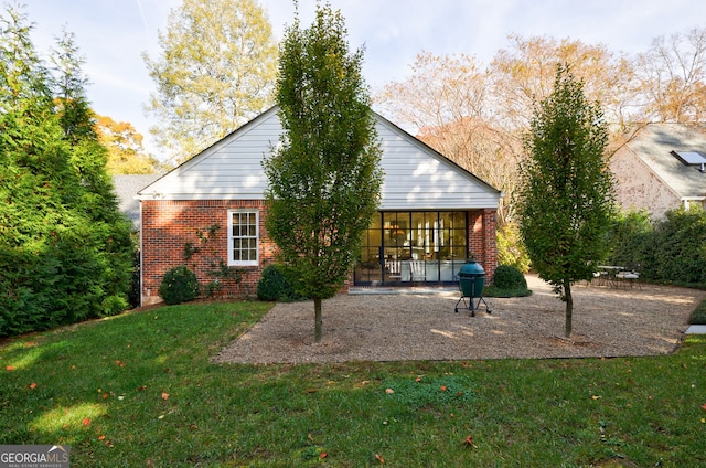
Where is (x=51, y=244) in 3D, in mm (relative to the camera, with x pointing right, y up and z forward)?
(-6653, -231, 8266)

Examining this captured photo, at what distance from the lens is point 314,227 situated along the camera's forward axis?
6.00 m

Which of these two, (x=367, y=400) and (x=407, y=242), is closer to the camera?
(x=367, y=400)

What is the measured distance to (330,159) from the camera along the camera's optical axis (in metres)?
6.02

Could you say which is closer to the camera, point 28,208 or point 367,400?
point 367,400

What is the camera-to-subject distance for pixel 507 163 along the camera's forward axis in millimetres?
18625

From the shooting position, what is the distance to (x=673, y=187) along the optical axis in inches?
666

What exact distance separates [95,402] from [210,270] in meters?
7.50

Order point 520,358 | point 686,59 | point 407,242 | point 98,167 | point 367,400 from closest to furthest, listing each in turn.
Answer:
point 367,400 < point 520,358 < point 98,167 < point 407,242 < point 686,59

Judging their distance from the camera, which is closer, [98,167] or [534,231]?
[534,231]

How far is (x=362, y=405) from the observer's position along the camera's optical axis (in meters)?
3.93

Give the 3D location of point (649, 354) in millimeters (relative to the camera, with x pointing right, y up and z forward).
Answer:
(4435, -1809, 5613)

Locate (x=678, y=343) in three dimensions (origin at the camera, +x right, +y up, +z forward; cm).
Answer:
(532, -179, 612)

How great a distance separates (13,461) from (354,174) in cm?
504

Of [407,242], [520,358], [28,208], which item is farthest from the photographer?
[407,242]

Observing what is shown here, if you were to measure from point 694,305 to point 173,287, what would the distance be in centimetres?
1365

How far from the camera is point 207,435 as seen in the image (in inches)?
133

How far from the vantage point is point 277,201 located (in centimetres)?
611

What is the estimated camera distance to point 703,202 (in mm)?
16078

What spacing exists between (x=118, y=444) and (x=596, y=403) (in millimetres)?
4586

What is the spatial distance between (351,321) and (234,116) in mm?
18835

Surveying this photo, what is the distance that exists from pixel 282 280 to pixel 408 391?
711 cm

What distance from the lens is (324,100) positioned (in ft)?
20.0
